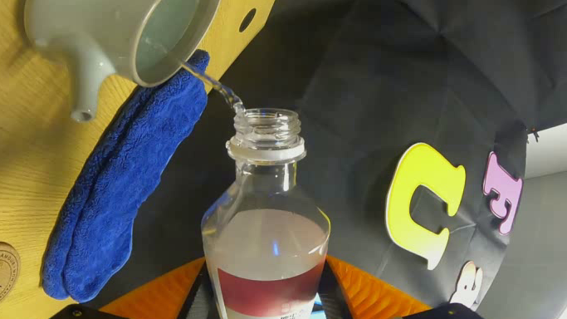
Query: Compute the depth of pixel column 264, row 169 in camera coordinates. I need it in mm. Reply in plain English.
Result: Pixel column 264, row 169 sits 100 mm from the camera.
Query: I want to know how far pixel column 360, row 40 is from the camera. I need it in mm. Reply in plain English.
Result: From where the picture was taken, pixel column 360, row 40 is about 653 mm away.
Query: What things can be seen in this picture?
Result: There is a pale spouted pot, a clear plastic bottle, a folded blue towel, a yellow letter, a pink letter and a wooden surface.
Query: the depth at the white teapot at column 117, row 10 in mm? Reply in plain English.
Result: The estimated depth of the white teapot at column 117, row 10 from the camera is 57 mm.
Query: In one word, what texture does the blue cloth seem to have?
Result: Fuzzy
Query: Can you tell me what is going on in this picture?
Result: Clear liquid is streaming between a pale spouted pot and the open neck of a plastic bottle held by a gripper with orange fingers, with a blue towel and colourful letters nearby.
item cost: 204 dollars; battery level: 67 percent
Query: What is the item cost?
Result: The item cost is 204 dollars.
